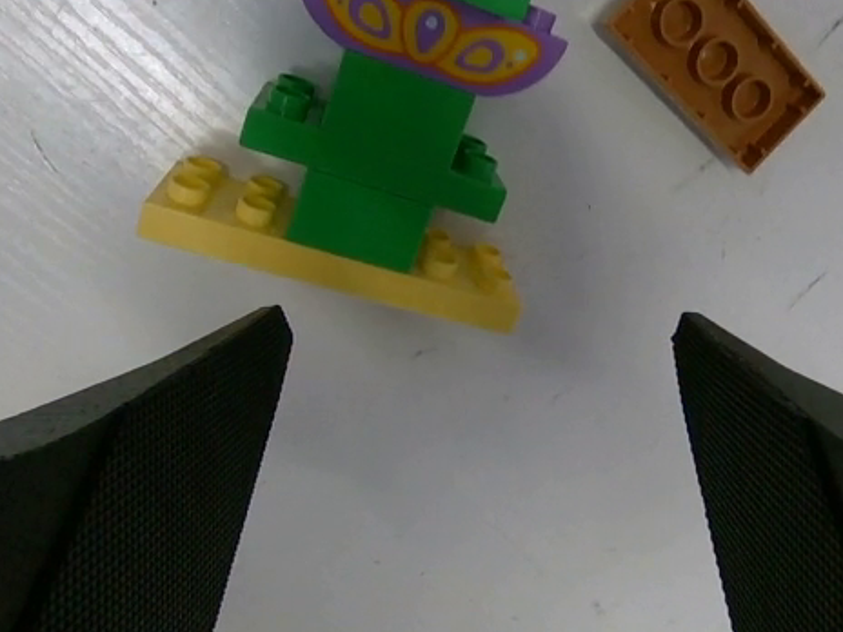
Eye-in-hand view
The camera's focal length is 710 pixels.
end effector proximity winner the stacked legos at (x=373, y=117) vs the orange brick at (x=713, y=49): The stacked legos
